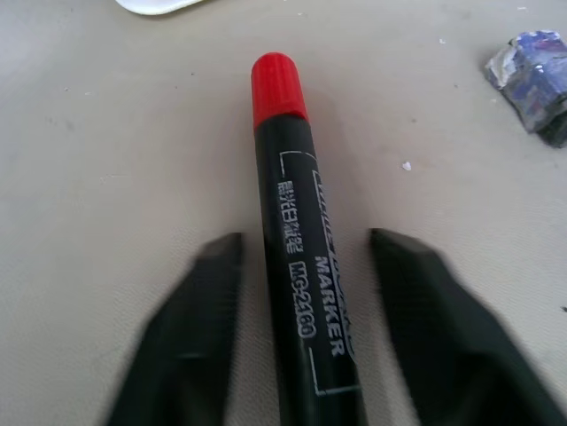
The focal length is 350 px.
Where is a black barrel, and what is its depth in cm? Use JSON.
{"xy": [292, 258], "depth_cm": 8.1}
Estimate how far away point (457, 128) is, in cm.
12.6
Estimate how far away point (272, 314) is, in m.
0.080
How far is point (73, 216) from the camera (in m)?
0.113
